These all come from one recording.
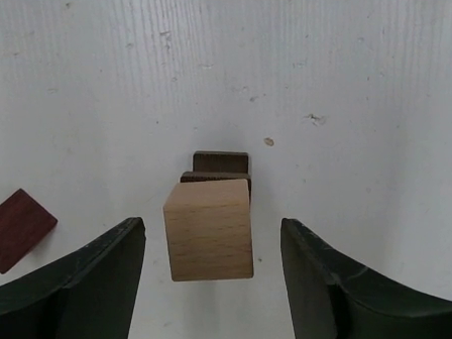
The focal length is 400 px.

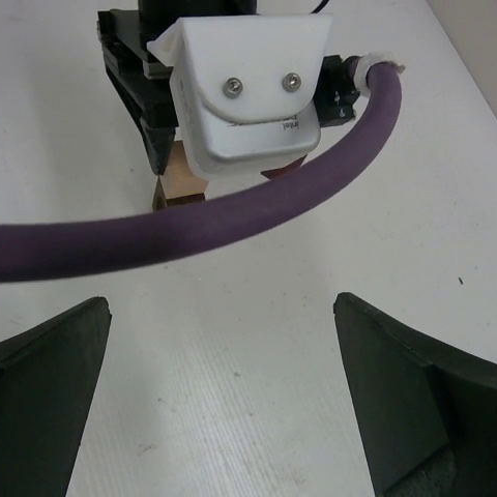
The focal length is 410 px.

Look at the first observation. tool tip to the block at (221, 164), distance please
7 centimeters in a straight line.
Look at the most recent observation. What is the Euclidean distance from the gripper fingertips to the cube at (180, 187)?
Close to 15 centimeters.
